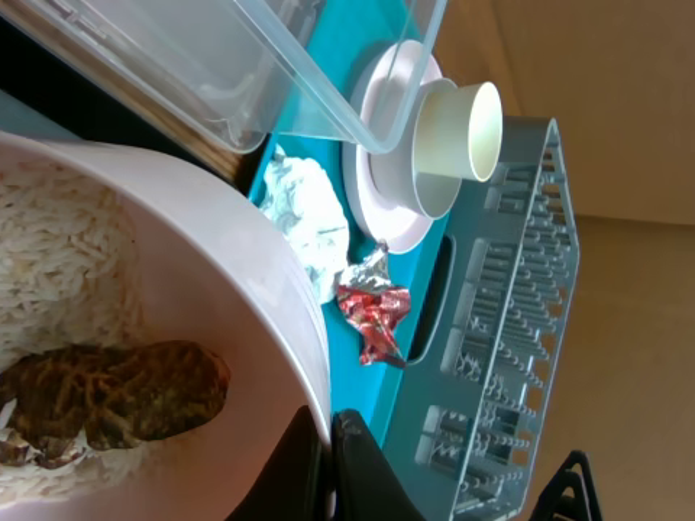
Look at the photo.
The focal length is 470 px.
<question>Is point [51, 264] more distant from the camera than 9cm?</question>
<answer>Yes.</answer>
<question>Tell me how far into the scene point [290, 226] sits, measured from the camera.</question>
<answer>Approx. 30.6cm.</answer>
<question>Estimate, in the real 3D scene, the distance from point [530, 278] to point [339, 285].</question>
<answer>Approx. 47.6cm.</answer>
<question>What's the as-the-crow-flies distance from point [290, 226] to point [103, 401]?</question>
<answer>Approx. 19.9cm.</answer>
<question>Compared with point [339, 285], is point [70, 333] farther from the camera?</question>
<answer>No.</answer>
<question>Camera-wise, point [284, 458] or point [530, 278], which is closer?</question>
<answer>Point [284, 458].</answer>
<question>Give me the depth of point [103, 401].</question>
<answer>Approx. 11.8cm.</answer>
